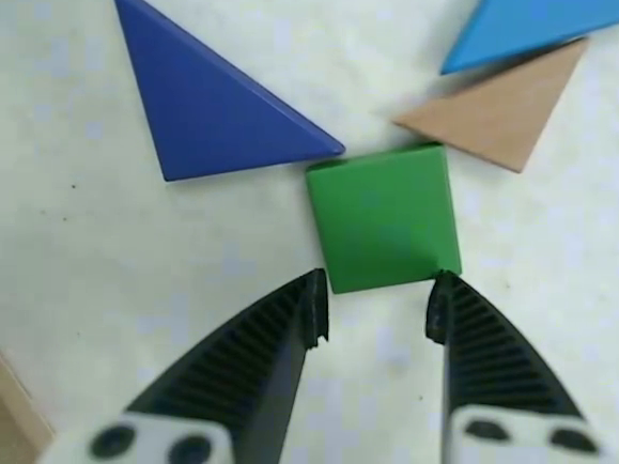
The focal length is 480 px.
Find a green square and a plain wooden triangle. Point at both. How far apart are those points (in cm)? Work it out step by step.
Green square: at (383, 216), depth ≈ 12.3 cm
Plain wooden triangle: at (498, 111), depth ≈ 11.3 cm
Difference across the image ≈ 3.6 cm
Depth difference = 12.3 - 11.3 = 1.0 cm
Straight-line distance = √(difference across the image² + depth difference²) = √(3.6² + 1.0²) = 3.7 cm
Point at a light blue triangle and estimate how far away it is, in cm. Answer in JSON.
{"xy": [541, 4], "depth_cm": 10.4}
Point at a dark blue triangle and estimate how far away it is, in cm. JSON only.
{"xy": [209, 95], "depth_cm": 11.6}
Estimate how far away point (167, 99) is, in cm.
11.8
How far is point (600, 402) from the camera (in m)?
0.14
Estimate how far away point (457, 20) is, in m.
0.12
